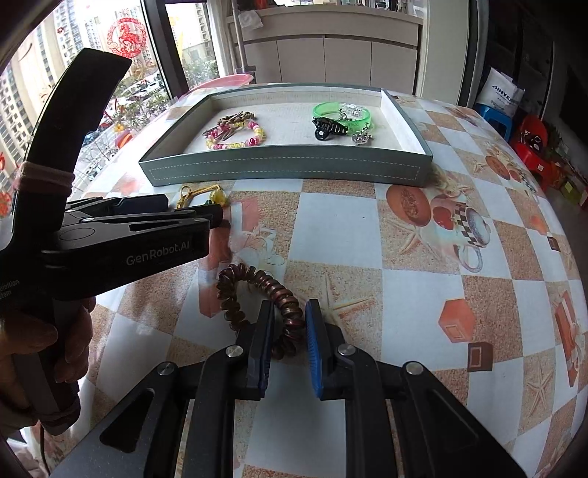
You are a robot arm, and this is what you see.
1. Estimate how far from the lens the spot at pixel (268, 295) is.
About 13.5 cm.
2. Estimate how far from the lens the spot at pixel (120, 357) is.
About 11.6 cm.
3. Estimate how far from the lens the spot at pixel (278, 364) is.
About 11.3 cm.
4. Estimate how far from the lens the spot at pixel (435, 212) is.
About 16.0 cm.
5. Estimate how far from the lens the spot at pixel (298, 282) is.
About 14.0 cm.
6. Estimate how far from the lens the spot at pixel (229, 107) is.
About 31.9 cm.
